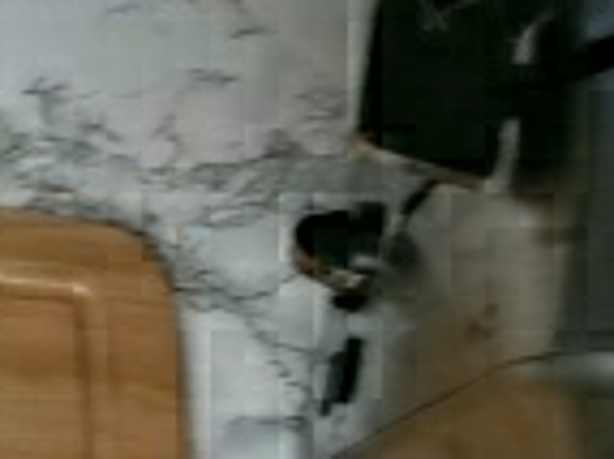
Could you estimate how far point (272, 371) is from the camera in centimeters? Answer: 36.4cm.
Could you estimate how far point (246, 139) is from the camera in centimeters? Answer: 38.6cm.
Could you estimate how far point (414, 345) is from the camera in centimeters? Answer: 26.2cm.
Could you estimate how far point (573, 212) is from the camera in centimeters? Answer: 21.5cm.
Could you estimate how far point (148, 375) is from the camera in centimeters? Answer: 33.7cm.
Could you estimate how far point (298, 456) is from the camera in centimeters? Answer: 35.8cm.
Distance of point (135, 280) from the lens in centimeters? Answer: 34.4cm.
How far does point (573, 212) sit from point (135, 280) in centimeters? Answer: 15.7cm.
